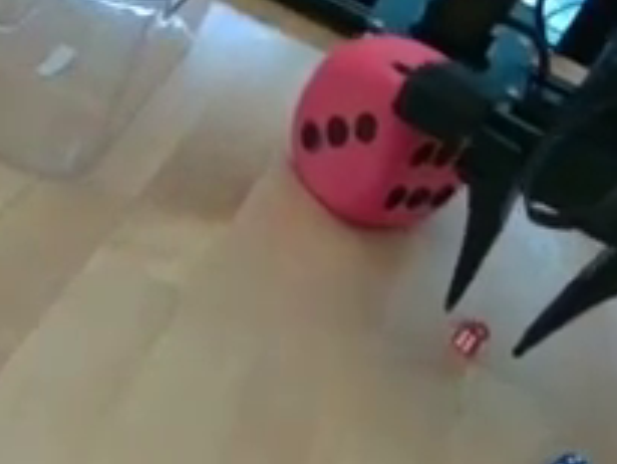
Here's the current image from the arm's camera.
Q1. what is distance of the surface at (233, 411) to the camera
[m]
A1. About 0.474 metres.

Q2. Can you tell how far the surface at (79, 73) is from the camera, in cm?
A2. About 66.2 centimetres.

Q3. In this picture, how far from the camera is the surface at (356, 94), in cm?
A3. About 63.2 centimetres.

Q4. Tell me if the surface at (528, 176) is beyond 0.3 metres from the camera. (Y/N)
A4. Y.

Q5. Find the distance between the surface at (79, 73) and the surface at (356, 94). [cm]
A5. About 18.7 centimetres.

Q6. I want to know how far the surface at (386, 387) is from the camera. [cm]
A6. About 54.6 centimetres.

